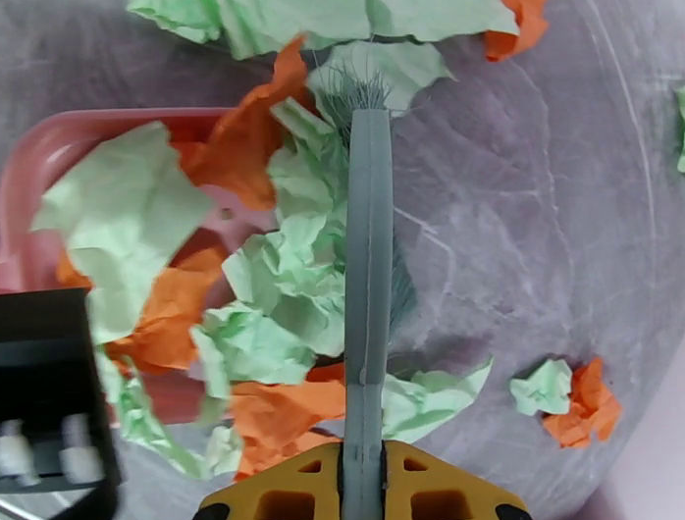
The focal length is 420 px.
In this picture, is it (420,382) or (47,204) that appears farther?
(420,382)

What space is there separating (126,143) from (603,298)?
1.040ft

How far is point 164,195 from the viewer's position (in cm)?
14.7

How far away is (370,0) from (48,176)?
0.168m

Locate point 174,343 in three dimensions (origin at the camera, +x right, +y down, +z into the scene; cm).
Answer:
(-7.5, 3.8, 17.2)

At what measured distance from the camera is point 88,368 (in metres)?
0.071

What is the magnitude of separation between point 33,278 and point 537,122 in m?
0.277

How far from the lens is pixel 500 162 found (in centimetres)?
20.8

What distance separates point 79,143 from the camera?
0.471 feet

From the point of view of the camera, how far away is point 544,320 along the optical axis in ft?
0.822

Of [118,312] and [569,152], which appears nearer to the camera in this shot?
[118,312]

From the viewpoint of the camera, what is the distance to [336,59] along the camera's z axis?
170mm

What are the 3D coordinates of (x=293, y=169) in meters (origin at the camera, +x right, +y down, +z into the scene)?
(-0.018, -0.033, 0.148)

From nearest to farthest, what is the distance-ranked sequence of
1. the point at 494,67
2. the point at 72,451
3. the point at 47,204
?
1. the point at 72,451
2. the point at 47,204
3. the point at 494,67

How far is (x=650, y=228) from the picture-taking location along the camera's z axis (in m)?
0.265

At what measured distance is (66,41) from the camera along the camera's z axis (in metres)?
0.133

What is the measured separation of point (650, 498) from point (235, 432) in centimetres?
52.5
